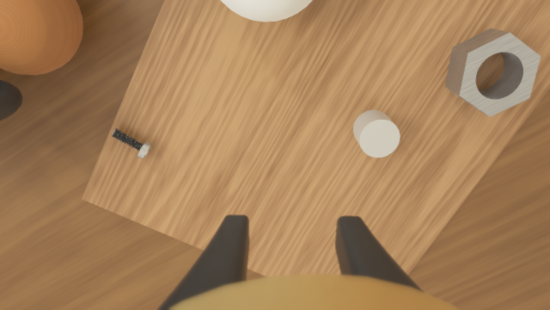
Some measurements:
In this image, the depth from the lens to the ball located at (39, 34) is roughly 19.7cm.
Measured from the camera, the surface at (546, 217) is 29.3cm away.
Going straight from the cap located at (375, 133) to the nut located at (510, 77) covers 8.0cm.
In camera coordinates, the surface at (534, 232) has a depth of 29.7cm.
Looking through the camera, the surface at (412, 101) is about 25.9cm away.
